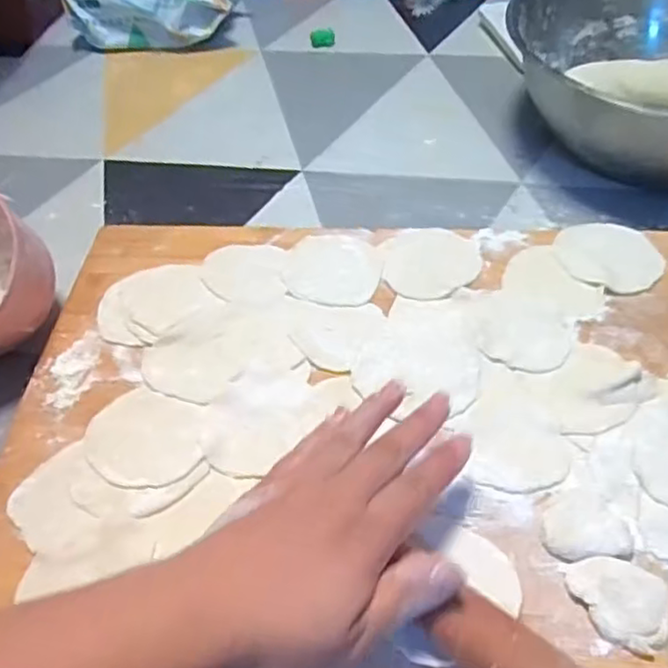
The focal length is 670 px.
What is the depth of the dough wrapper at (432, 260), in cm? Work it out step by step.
Edge pixels: (383, 264), (482, 264)
Physical size ≈ 6.9 cm
Size in pixels = 482 - 383 = 99 px
Distance = focal length × physical size / size in pixels = 670 × 6.9 / 99 = 46.7 cm
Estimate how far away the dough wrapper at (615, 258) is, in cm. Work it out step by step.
Edge pixels: (556, 235), (662, 275)
Physical size ≈ 7.9 cm
Size in pixels = √((662 - 556)² + (275 - 235)²) = 113 px
Distance = focal length × physical size / size in pixels = 670 × 7.9 / 113 = 46.8 cm
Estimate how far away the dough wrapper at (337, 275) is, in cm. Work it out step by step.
Edge pixels: (283, 270), (381, 270)
Physical size ≈ 6.9 cm
Size in pixels = 381 - 283 = 98 px
Distance = focal length × physical size / size in pixels = 670 × 6.9 / 98 = 47.2 cm
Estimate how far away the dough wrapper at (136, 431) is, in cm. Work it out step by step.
Edge pixels: (83, 439), (201, 439)
Physical size ≈ 6.9 cm
Size in pixels = 201 - 83 = 118 px
Distance = focal length × physical size / size in pixels = 670 × 6.9 / 118 = 39.2 cm
